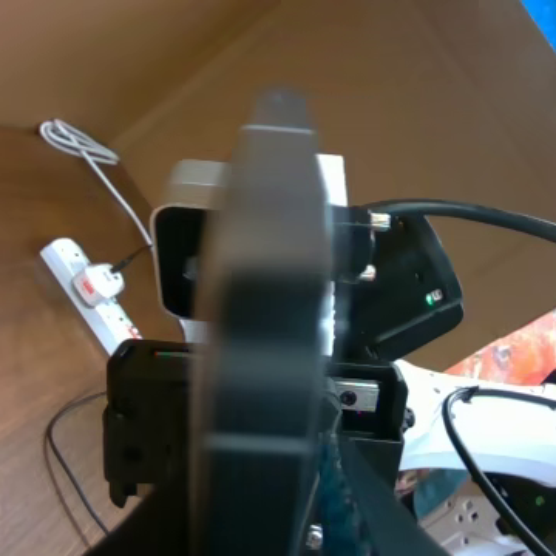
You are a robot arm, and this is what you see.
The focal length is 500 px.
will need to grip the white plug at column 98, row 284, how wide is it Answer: 5.4 cm.
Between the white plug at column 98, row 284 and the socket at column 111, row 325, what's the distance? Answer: 5.9 cm.
